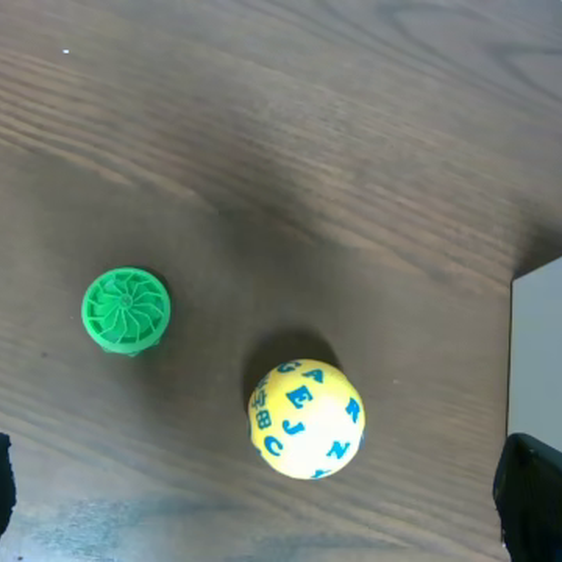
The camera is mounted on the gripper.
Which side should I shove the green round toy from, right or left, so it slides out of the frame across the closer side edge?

right

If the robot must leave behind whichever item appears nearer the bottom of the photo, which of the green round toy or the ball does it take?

the green round toy

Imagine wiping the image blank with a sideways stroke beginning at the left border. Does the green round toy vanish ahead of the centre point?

yes

